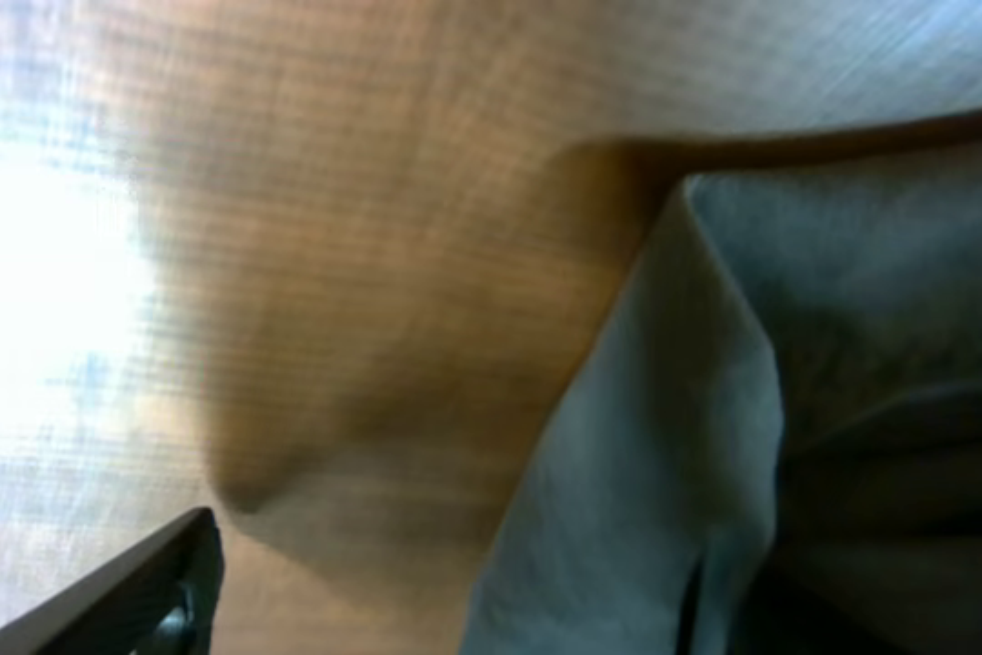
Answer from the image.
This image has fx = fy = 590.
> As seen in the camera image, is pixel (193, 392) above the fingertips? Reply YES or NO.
YES
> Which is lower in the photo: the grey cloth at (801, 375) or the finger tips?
the finger tips
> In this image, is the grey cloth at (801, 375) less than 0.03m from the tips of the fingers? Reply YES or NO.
NO
